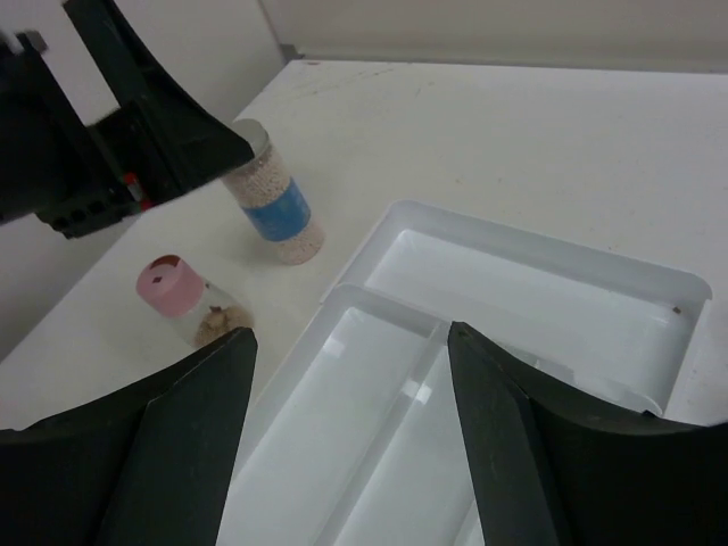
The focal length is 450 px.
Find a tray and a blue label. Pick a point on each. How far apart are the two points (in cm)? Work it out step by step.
Tray: at (353, 452), depth ≈ 35.0 cm
Blue label: at (279, 221), depth ≈ 43.8 cm
Offset across the image ≈ 20.6 cm
Depth offset = 43.8 − 35.0 = 8.8 cm
Straight-line distance = √(offset across the image² + depth offset²) = √(20.6² + 8.8²) = 22.4 cm
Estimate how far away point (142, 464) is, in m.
0.075
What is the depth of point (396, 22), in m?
0.659
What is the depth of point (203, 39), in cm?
71.8
